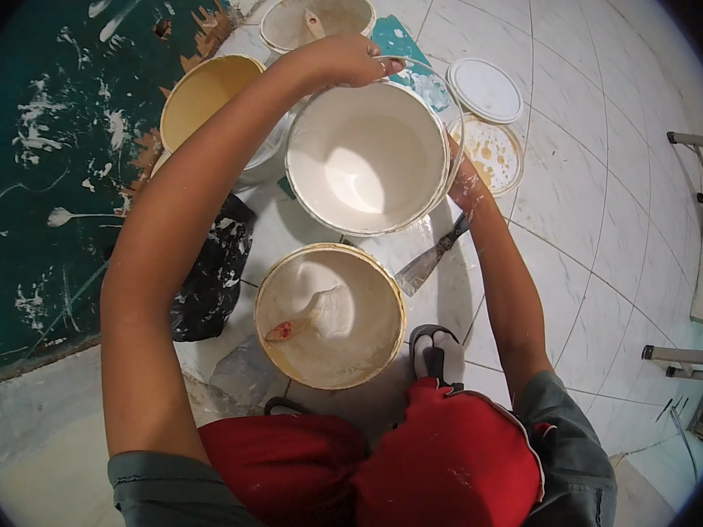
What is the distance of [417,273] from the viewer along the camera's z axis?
1.596ft

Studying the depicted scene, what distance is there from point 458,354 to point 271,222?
16.98 inches

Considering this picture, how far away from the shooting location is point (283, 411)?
1.631ft

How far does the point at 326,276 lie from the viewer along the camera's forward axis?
1.583ft

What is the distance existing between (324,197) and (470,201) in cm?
22.9

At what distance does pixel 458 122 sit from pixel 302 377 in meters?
0.522

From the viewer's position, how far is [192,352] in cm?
51.7

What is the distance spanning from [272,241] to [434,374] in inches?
15.31

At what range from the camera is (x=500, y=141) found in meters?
0.454

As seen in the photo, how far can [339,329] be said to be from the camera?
1.534 feet

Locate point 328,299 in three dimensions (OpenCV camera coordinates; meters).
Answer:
(-0.037, 0.059, 0.437)

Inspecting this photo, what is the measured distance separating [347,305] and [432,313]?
16.3 centimetres

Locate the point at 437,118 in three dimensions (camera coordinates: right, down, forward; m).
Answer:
(0.094, -0.155, 0.250)

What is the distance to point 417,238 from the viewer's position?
483 millimetres

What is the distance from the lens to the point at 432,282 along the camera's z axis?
1.597 feet

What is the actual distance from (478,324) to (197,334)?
0.558 meters

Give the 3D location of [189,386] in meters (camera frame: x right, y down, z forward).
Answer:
(-0.389, 0.296, 0.519)

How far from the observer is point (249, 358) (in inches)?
17.50
